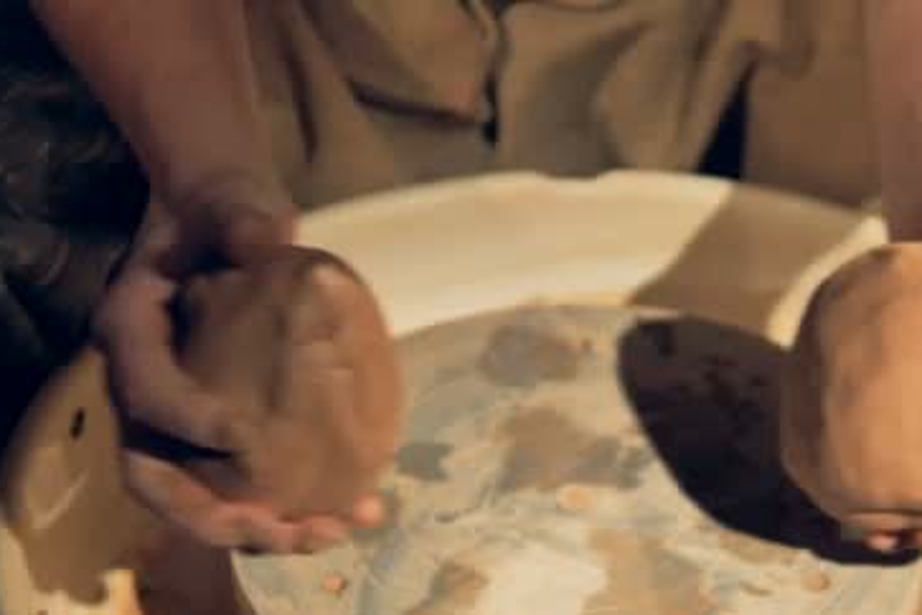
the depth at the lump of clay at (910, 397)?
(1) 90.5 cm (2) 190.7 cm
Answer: 1
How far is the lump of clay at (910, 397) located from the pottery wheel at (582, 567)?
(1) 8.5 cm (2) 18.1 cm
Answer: 2
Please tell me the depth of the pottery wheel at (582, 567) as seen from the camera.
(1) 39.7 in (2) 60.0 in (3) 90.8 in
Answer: 1
